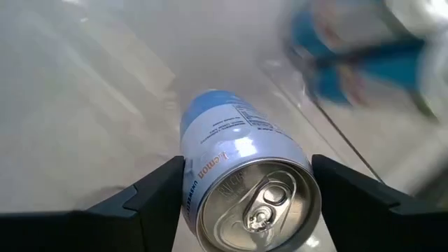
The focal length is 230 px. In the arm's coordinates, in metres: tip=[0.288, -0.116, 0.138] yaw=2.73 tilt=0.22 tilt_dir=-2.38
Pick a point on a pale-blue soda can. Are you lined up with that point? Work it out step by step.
Pale-blue soda can: pixel (241, 175)
Where the gripper would land: (250, 164)
Error right in the picture ≈ -0.008 m
Error up in the picture ≈ 0.003 m
Picture right, in the arm's axes = (cos(yaw), sin(yaw)) = (cos(2.73), sin(2.73)) = (-0.916, 0.400)
Picture up, in the arm's axes = (-sin(yaw), cos(yaw)) = (-0.400, -0.916)
Move = error right · picture right + error up · picture up = -0.008 · (-0.916, 0.400) + 0.003 · (-0.400, -0.916) = (0.006, -0.006) m
Target = tip + move = (0.288, -0.116) + (0.006, -0.006) = (0.294, -0.122) m
Distance to move = √(0.006² + (-0.006)²) = 0.008 m
Lined up (within 0.02 m)? 0.008 < 0.02, so yes
